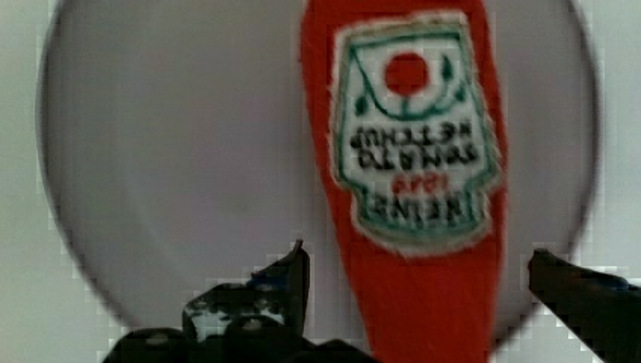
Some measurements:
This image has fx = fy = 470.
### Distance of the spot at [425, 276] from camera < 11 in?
Yes

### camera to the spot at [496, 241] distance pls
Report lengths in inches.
Around 6.9 in

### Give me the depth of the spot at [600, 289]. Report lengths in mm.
Around 130 mm

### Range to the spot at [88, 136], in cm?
Around 19.7 cm

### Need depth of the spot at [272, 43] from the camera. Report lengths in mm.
Around 202 mm

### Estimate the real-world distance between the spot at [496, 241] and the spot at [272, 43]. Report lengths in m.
Around 0.123 m

